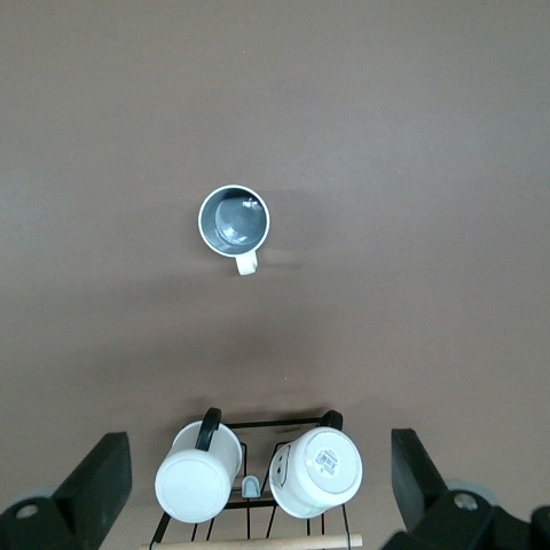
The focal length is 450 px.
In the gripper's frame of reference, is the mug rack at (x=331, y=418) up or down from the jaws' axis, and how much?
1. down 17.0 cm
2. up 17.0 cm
1. down 17.0 cm
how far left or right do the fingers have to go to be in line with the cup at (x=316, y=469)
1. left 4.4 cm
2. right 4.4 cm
2. right 4.4 cm
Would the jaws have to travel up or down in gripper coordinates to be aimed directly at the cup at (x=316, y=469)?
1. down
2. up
1. down
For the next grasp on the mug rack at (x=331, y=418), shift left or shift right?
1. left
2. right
2. right
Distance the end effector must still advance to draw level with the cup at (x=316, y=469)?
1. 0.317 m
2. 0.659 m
1. 0.317 m
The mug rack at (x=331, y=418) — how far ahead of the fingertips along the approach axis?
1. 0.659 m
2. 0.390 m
2. 0.390 m
